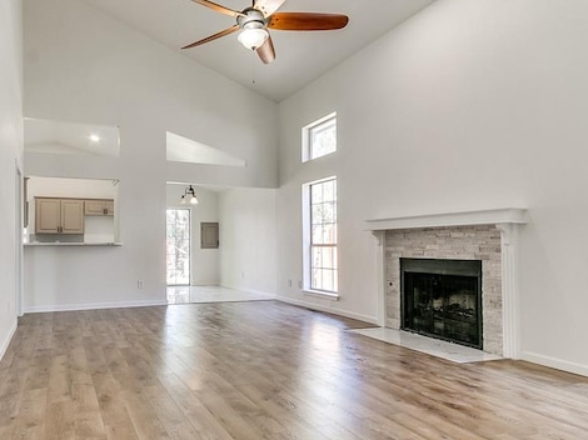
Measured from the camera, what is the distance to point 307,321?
6289 millimetres

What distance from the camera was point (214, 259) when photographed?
12.2 meters

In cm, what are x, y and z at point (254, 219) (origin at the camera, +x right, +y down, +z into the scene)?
(-84, -1, 1002)

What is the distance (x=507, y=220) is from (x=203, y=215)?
8.94 m

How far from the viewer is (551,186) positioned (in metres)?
4.01

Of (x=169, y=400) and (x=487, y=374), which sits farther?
(x=487, y=374)

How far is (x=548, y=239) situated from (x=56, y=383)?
400cm

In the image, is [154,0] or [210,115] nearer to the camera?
[154,0]

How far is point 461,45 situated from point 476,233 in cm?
187

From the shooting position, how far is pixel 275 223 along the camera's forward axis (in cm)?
894

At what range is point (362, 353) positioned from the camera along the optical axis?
4466 mm

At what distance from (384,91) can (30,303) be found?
586 cm

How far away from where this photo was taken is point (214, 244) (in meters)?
12.2

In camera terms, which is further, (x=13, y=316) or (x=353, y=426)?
(x=13, y=316)

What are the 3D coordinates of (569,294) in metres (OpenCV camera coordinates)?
(2.15, 0.58, 3.86)

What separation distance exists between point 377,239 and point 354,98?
1978 mm

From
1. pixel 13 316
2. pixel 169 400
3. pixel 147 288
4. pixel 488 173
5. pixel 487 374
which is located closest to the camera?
pixel 169 400

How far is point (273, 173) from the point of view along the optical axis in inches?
343

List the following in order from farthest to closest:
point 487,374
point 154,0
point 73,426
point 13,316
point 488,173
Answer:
point 154,0
point 13,316
point 488,173
point 487,374
point 73,426

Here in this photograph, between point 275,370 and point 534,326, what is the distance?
221 cm

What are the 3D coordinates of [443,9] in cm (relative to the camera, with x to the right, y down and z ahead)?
(155, -219, 512)

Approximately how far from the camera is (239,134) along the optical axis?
8.49 m

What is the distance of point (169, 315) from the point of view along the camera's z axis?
671 centimetres
